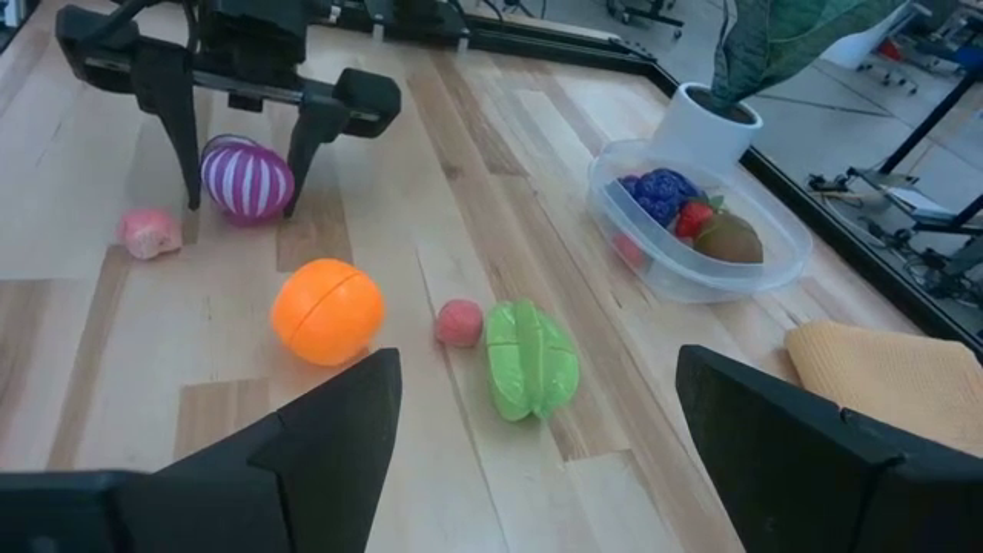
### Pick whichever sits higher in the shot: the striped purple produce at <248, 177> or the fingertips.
In the shot, the striped purple produce at <248, 177> appears higher than the fingertips.

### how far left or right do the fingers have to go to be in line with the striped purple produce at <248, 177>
Close to 15.4 cm to the left.

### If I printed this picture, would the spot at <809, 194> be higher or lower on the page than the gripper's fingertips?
The spot at <809, 194> is higher in the picture.

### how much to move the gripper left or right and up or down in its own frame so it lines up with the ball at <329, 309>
It's 8.7 cm to the left and 3.9 cm down in the gripper's frame.

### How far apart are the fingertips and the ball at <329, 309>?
Around 15.1 cm, I'd say.

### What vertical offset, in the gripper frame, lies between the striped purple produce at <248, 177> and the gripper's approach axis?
About 1.0 cm up.

